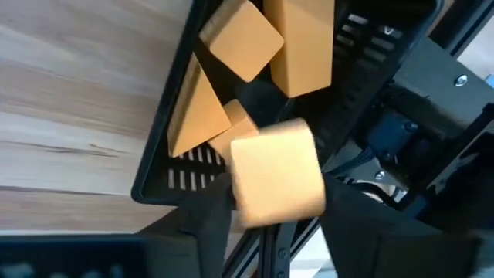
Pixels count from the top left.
If you ran np.fliplr on the photo, which side would the black bin located at [167, 174] appear on, left or right?
A: right B: left
Answer: A
Suppose a fan blew on the black bin located at [167, 174] from the side that faces away from the centre of the picture. Which way would it get pushed, right or left?
A: right B: left
Answer: A
